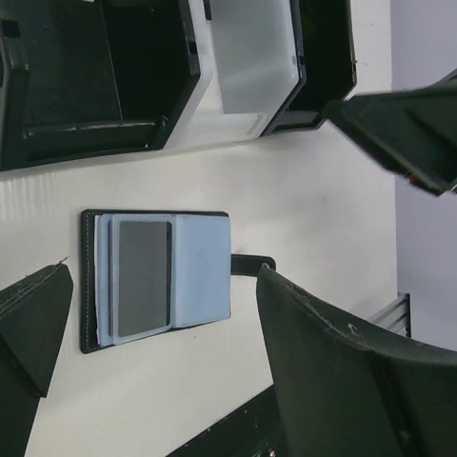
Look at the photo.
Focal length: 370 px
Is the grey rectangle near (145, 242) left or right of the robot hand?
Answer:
Left, no doubt.
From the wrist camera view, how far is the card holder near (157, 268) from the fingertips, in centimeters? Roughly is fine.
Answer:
approx 15 cm
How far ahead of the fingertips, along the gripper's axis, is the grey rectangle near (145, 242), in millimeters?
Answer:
The grey rectangle near (145, 242): 94 mm.
